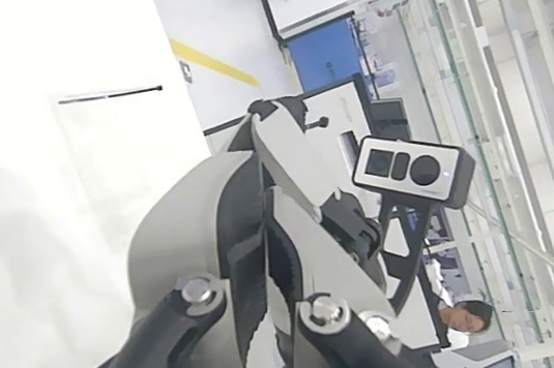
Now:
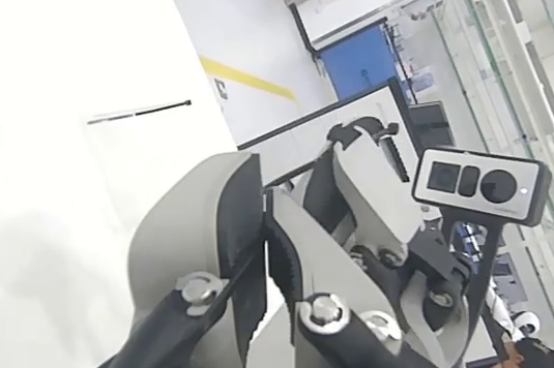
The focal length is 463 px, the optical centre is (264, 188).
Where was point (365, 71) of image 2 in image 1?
[330, 64]
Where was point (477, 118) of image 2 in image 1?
[435, 117]
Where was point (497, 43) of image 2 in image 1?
[457, 45]
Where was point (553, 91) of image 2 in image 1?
[506, 95]
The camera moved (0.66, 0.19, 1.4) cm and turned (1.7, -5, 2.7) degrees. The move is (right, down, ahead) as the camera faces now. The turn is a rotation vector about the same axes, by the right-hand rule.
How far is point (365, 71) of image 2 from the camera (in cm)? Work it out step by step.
In image 1: (330, 64)
Lens distortion: small
With the camera's turn undone = (330, 64) rotated by (-1.7, 5, -2.7) degrees = (365, 73)
Shift in y = 73 - 71 = 2 px, too small to triangulate
Depth by eye: about 452.4 cm
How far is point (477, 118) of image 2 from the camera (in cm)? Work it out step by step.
In image 1: (435, 117)
Lens distortion: small
With the camera's turn undone = (435, 117) rotated by (-1.7, 5, -2.7) degrees = (478, 119)
Shift in x = 478 - 477 = 1 px, too small to triangulate
Depth by eye: about 486.8 cm
